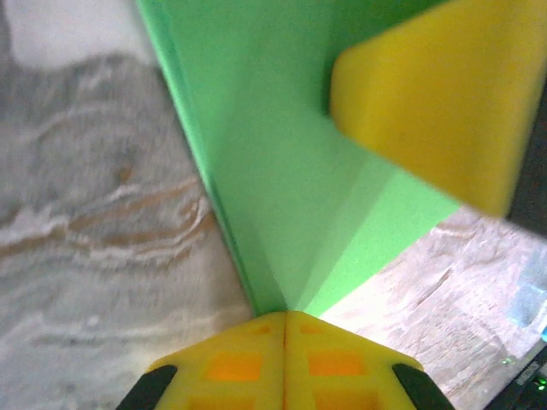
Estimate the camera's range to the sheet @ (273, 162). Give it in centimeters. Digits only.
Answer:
7.1
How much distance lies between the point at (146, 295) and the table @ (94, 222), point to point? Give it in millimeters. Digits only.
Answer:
19
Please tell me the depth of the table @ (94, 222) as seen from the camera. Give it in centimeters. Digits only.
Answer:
5.6
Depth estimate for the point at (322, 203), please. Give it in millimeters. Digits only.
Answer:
84
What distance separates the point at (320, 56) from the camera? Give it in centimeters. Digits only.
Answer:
6.8
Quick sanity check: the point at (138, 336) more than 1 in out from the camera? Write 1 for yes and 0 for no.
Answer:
1
